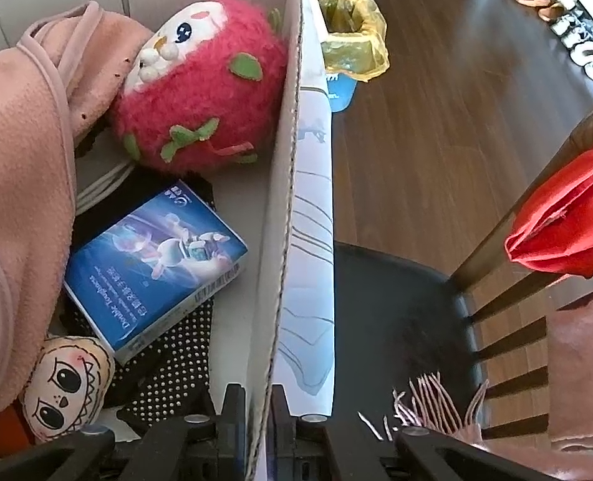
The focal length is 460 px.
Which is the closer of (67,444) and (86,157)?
(67,444)

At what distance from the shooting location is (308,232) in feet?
0.799

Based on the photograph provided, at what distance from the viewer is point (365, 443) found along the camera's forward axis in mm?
83

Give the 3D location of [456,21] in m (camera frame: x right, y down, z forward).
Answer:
(0.668, -0.905, 1.686)

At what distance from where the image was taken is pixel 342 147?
1247 millimetres

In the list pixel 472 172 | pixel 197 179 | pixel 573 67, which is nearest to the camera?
pixel 197 179

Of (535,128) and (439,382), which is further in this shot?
(535,128)

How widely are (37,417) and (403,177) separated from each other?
115.8 cm

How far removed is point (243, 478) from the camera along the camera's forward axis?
9.0 cm

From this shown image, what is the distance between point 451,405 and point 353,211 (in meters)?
0.689

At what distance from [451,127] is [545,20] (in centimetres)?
117.6

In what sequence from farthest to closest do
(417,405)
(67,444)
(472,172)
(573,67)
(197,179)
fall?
(573,67) > (472,172) > (417,405) > (197,179) > (67,444)

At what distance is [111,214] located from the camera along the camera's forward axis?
0.232m

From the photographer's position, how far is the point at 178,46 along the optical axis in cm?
18.9

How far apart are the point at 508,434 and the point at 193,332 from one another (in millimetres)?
455

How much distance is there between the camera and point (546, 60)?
1675 millimetres

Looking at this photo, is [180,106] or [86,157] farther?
[86,157]

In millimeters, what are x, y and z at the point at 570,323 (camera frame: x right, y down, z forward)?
(253, 69, 369)

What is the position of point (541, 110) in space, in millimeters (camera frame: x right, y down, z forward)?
(897, -487, 1488)

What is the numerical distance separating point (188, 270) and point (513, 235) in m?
0.345

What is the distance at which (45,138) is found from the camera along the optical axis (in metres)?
0.170

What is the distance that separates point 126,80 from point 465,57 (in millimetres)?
1644

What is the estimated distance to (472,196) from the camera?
1228 millimetres
